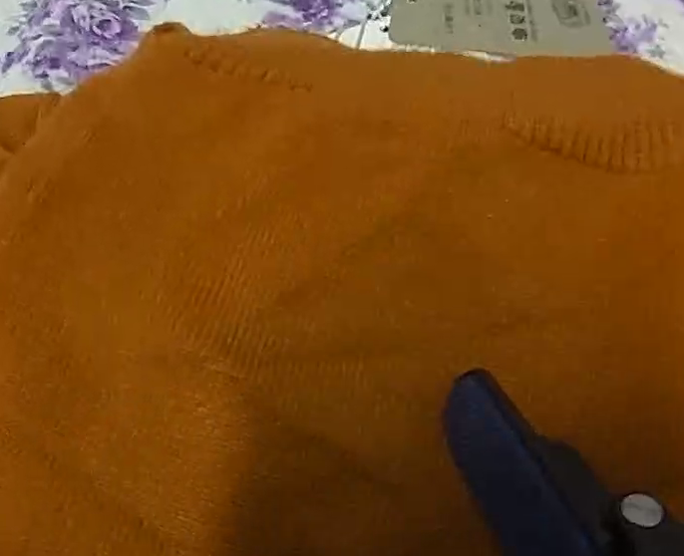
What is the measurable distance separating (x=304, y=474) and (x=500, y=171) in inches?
2.88

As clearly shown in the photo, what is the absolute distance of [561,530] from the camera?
0.08 metres

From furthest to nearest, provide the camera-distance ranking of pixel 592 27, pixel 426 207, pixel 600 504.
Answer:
pixel 592 27 → pixel 426 207 → pixel 600 504

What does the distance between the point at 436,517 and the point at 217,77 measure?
10.8cm

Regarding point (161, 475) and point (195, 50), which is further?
point (195, 50)

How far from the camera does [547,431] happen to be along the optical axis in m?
0.11

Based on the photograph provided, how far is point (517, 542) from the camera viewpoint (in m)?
0.09

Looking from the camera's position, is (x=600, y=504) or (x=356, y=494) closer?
(x=600, y=504)

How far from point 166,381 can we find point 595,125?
0.11m

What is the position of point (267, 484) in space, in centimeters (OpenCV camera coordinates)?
(-1.1, 3.5, 9.9)

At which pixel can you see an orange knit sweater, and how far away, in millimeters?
(398, 276), 118 millimeters

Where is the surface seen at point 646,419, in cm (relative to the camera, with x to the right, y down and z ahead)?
(6.1, 2.8, 10.8)

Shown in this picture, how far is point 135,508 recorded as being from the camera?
3.68 inches

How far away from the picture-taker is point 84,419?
3.89 inches

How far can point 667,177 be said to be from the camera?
5.15 inches

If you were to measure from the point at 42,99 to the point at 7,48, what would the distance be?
71 mm

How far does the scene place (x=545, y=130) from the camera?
135 mm

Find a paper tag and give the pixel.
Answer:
[498, 12]

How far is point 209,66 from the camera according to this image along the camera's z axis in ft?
0.46
